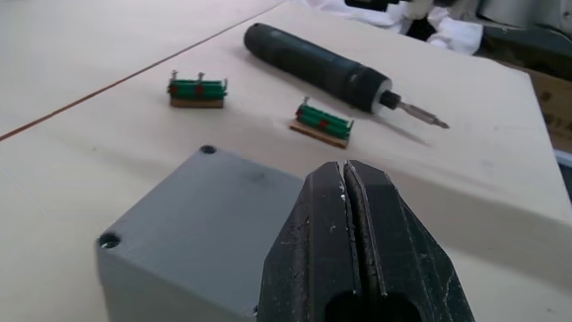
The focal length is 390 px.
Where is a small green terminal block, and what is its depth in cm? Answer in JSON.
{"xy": [198, 93], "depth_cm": 31.9}
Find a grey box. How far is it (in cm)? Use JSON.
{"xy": [180, 259], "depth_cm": 13.9}
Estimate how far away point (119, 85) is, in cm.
32.6
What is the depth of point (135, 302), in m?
0.145
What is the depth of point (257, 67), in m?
0.408
